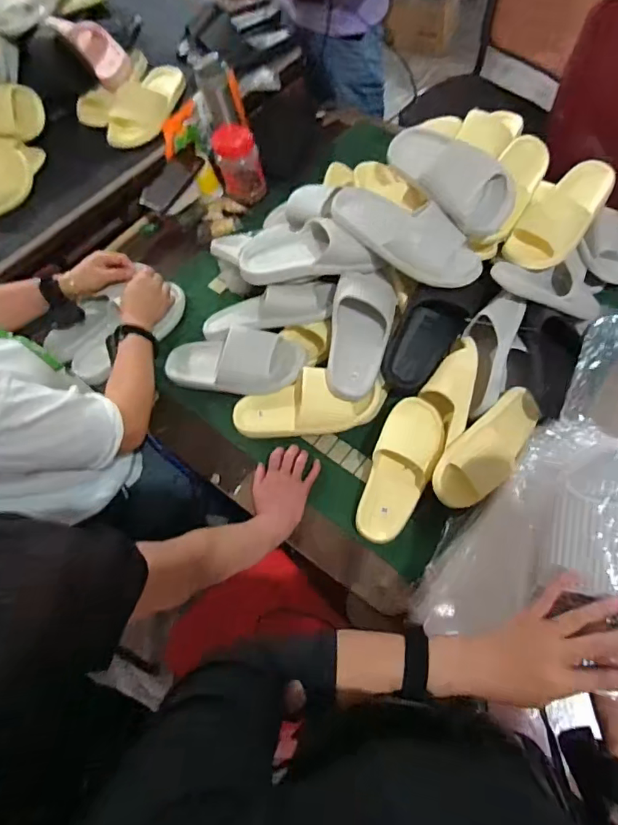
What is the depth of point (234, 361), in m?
0.830
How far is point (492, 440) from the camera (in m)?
0.715
